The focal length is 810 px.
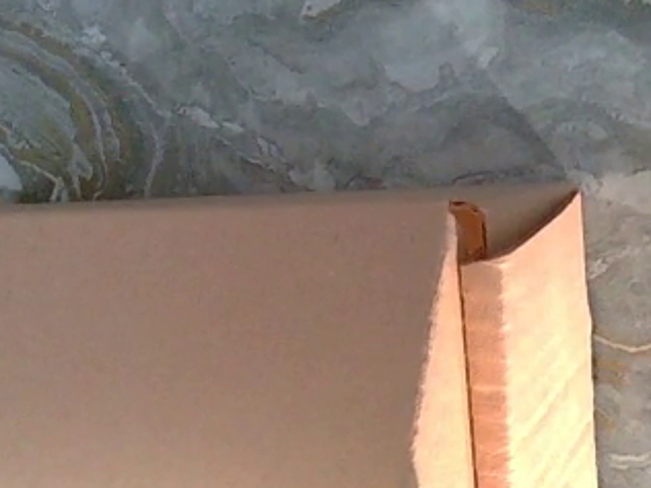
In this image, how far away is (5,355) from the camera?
0.14 m

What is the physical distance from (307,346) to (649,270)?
6.0 cm

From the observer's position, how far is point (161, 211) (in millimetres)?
134

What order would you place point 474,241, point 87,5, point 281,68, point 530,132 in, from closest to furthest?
point 474,241 < point 530,132 < point 281,68 < point 87,5

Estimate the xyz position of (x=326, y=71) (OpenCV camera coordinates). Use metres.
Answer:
(0.000, -0.033, 0.152)

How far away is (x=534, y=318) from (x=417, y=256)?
0.070 feet

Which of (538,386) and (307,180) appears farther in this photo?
(307,180)

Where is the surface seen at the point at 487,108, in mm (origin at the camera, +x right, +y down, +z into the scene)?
(28, -23, 137)

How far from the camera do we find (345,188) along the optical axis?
0.16m

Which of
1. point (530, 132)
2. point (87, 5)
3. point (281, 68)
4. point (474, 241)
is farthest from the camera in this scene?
point (87, 5)

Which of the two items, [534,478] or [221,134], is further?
[221,134]

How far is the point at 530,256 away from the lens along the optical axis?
114 millimetres

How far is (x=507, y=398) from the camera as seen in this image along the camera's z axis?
110 millimetres

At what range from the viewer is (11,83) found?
0.20 meters

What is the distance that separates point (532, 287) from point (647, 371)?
0.04 metres

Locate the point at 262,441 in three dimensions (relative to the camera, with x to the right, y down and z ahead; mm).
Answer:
(-8, 26, 106)

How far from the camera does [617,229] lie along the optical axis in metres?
0.13

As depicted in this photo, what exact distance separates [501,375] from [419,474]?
0.79 inches

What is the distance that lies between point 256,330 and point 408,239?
0.083 ft

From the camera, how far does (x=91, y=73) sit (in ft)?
0.60

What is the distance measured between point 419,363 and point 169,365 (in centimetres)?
3.9

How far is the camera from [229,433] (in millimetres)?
109

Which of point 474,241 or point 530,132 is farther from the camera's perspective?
point 530,132
